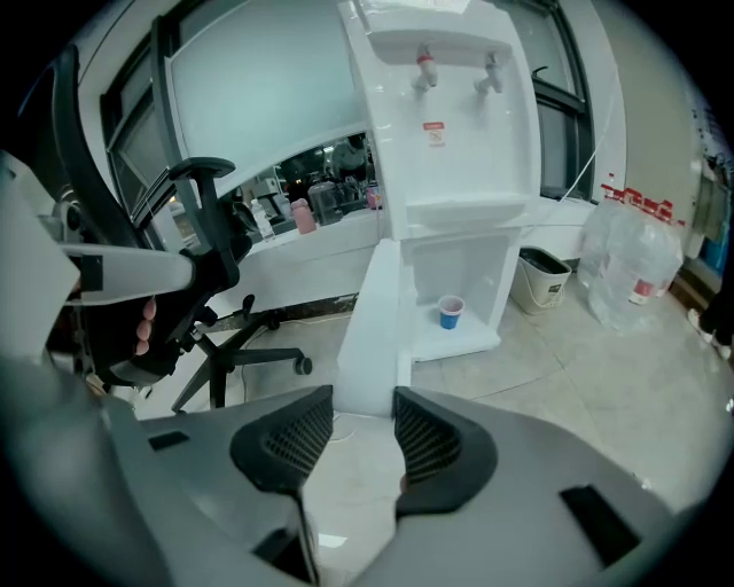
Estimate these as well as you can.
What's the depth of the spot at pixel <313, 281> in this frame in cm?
~71.1 centimetres.
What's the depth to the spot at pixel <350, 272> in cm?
~68.4 centimetres.
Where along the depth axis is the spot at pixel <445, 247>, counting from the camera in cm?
~49.5 centimetres.
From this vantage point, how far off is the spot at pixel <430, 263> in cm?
~52.9 centimetres.
